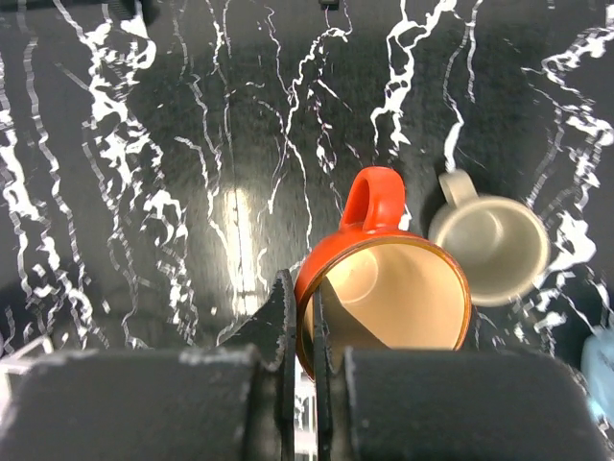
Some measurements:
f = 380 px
In terms of distance to the camera, which is greater: the spot at pixel (384,36) or the spot at pixel (4,253)? Reply in plain English. -> The spot at pixel (4,253) is further away.
Quick one: depth of the spot at pixel (225,193)? Reply in plain English. -> It's roughly 29.4 cm from the lens.
Straight-line distance, the spot at pixel (233,43) to the spot at pixel (4,253)? Reply in plain English. -> Roughly 27.8 cm.
